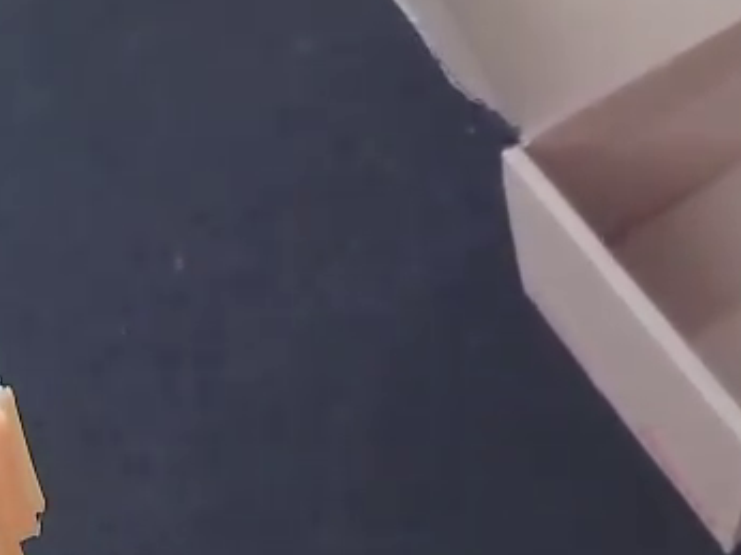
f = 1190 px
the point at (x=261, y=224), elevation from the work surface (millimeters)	0
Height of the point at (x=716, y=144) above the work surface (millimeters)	22
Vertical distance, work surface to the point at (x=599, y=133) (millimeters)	69
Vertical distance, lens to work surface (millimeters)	381
